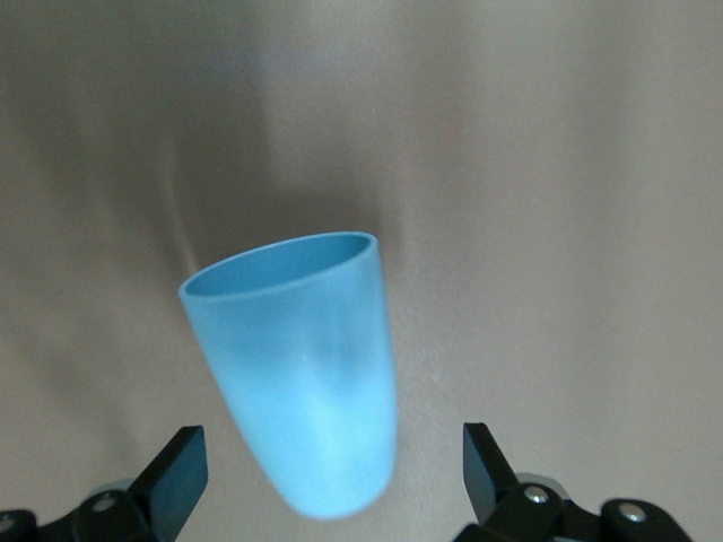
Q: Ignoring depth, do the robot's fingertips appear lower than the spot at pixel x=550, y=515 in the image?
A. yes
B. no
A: B
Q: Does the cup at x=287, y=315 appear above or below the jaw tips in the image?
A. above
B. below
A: A
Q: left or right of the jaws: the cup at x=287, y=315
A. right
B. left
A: B
